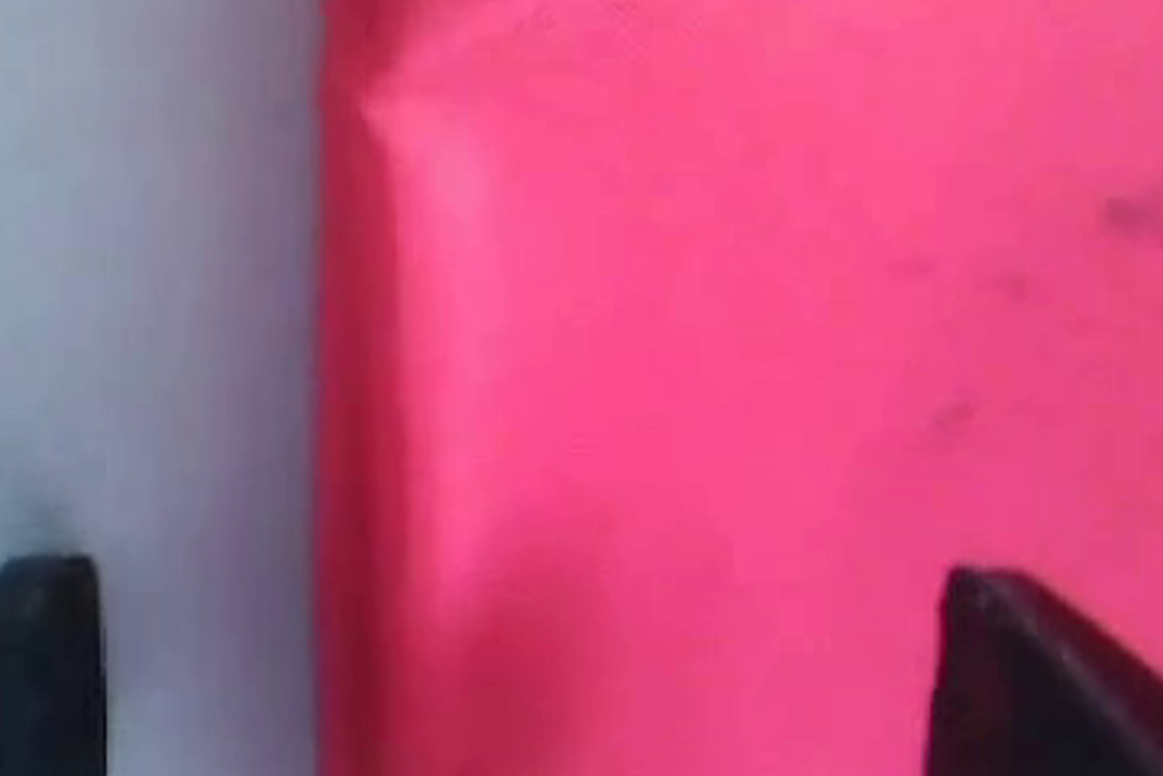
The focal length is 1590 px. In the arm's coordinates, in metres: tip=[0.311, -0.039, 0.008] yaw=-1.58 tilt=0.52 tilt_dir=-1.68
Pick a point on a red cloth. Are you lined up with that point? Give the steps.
Red cloth: pixel (941, 66)
Where the gripper would land: (399, 525)
Error right in the picture ≈ 0.060 m
Error up in the picture ≈ 0.033 m
Picture right, in the arm's axes = (cos(yaw), sin(yaw)) = (cos(-1.58), sin(-1.58)) = (-0.009, -1.000)
Picture up, in the arm's axes = (-sin(yaw), cos(yaw)) = (1.000, -0.009)
Move = error right · picture right + error up · picture up = 0.060 · (-0.009, -1.000) + 0.033 · (1.000, -0.009) = (0.032, -0.060) m
Goal = tip + move = (0.311, -0.039) + (0.032, -0.060) = (0.343, -0.099) m
Length of the move = √(0.032² + (-0.060)²) = 0.068 m
Lined up (within 0.02 m)? 0.068 ≥ 0.02, so no
